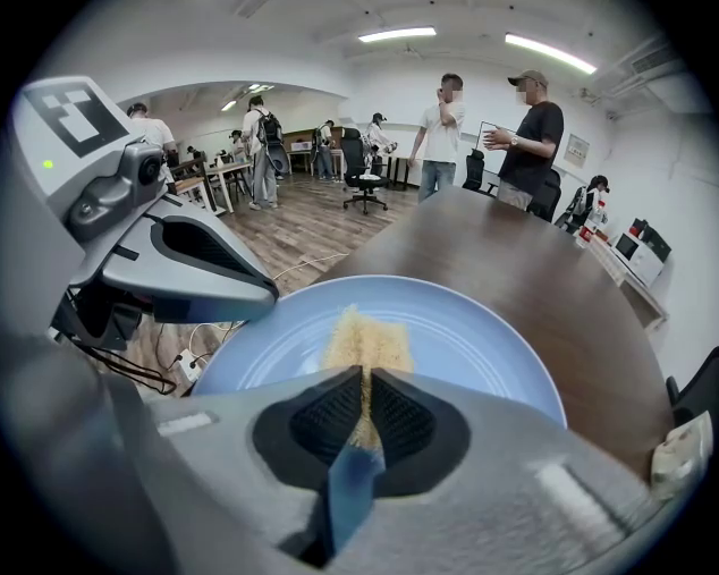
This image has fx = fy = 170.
* **plate position in the image:** <483, 336>
* **distance from the surface at <443, 143> to the surface at <278, 335>:** 1.960 m.
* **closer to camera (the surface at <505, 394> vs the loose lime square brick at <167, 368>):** Loose lime square brick not found.
* **lens-to-surface at <313, 364> distance:** 0.128 m.
